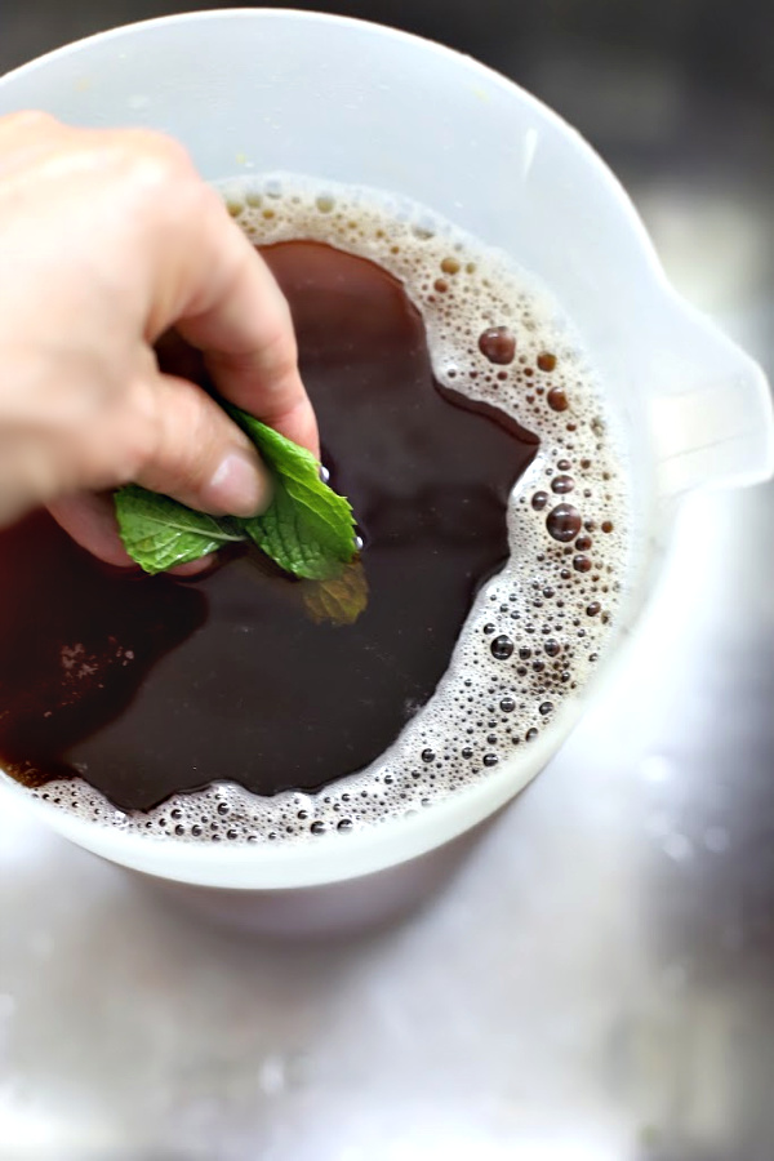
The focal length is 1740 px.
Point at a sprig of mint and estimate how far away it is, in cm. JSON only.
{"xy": [275, 532], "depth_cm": 42.8}
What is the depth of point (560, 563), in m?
0.442
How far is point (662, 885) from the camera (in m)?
0.501
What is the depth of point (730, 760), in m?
0.512
